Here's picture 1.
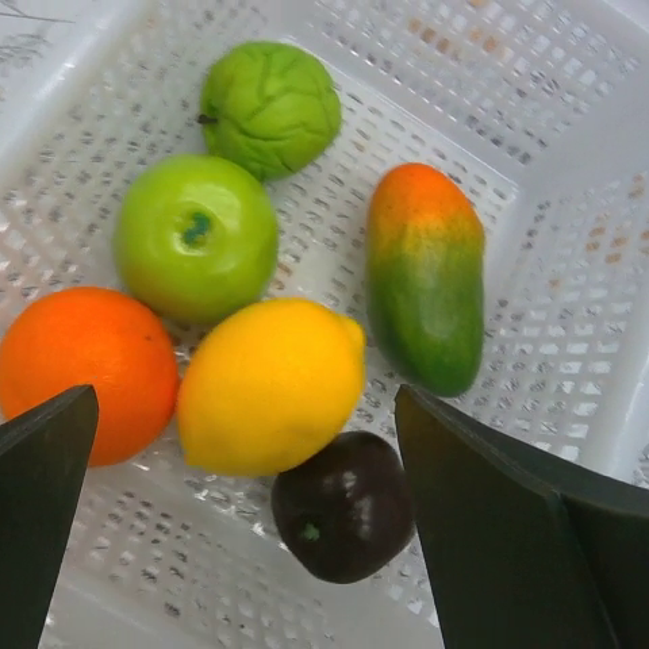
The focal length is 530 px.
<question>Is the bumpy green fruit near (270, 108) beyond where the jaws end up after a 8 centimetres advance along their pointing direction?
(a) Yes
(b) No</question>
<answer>a</answer>
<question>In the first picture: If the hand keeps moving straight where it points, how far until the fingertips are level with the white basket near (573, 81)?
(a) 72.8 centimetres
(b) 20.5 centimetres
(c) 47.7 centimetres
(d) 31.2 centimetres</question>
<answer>b</answer>
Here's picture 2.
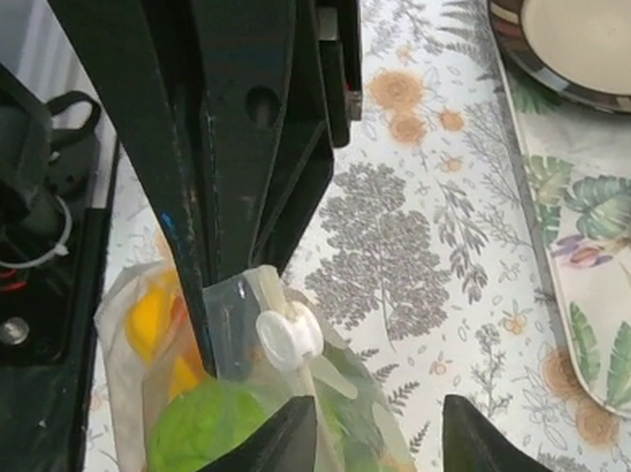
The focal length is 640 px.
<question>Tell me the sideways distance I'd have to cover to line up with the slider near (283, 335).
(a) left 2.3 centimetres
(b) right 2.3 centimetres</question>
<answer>a</answer>
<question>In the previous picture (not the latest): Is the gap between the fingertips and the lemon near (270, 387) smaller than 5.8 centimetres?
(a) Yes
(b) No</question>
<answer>a</answer>
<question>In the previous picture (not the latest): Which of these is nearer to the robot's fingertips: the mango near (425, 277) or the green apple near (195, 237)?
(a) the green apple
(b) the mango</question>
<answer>a</answer>
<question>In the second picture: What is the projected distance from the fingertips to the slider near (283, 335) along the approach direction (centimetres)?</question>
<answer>1.7 centimetres</answer>
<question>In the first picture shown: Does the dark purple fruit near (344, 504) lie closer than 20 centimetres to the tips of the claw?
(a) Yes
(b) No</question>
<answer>a</answer>
